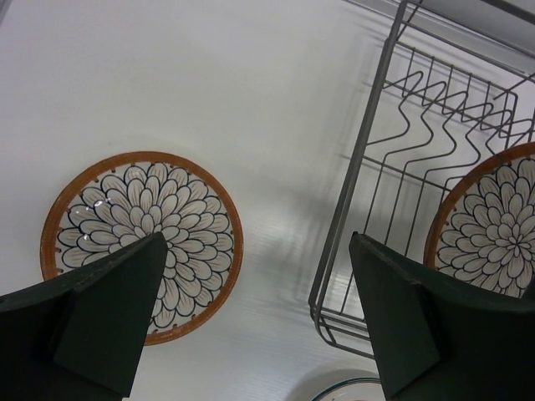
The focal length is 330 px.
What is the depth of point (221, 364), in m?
0.371
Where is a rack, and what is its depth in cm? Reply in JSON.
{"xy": [452, 116], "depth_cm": 46.4}
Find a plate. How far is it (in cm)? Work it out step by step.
Pixel: (132, 195)
Endpoints: (66, 186), (229, 292)
Size in the image = √((229 - 66)² + (292 - 186)²) = 194 px
Actual size ≈ 20.3 cm
Depth = focal length × actual size / size in the image = 330 × 20.3 / 194 = 34.5 cm
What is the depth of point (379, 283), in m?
0.109
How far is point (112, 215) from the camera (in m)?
0.364
